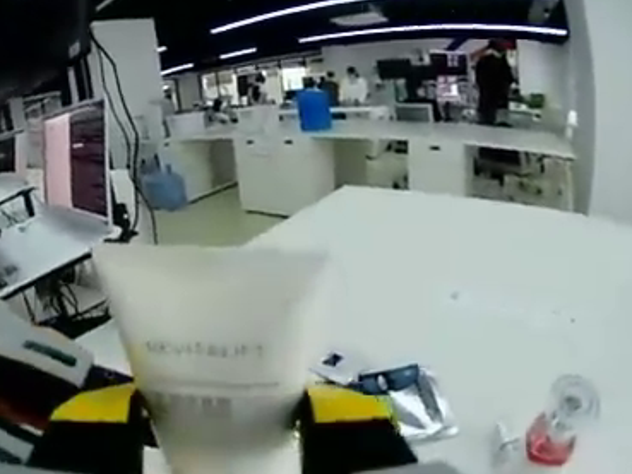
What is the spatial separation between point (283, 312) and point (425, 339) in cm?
44.7

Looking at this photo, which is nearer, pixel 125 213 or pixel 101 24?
pixel 125 213

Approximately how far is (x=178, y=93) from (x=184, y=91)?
0.087m

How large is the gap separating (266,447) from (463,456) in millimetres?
308

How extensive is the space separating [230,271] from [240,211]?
11.094ft

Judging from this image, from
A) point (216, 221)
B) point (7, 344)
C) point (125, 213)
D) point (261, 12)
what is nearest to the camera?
point (7, 344)

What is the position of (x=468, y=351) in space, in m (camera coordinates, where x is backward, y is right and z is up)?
(-0.450, 0.219, -0.154)

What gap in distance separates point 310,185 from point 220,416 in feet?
9.144

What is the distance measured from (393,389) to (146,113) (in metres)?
4.324

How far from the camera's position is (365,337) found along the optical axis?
49.8 cm

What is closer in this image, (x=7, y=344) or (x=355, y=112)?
(x=7, y=344)

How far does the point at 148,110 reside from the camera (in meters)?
3.741

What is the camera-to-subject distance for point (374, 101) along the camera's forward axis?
17.945ft

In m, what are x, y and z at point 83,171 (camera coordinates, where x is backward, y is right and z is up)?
(-0.561, -0.429, 0.124)

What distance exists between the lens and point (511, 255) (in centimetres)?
69.1

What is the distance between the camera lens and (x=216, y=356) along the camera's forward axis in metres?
0.087

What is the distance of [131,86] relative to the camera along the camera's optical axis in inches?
156.51

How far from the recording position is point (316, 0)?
4365mm

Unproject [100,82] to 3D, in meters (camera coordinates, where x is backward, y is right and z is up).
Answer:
(-3.672, -2.650, 2.017)

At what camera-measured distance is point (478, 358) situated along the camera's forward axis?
0.436 metres

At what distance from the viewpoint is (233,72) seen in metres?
5.215

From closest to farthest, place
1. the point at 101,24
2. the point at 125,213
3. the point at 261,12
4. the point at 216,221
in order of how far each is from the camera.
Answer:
1. the point at 125,213
2. the point at 216,221
3. the point at 101,24
4. the point at 261,12
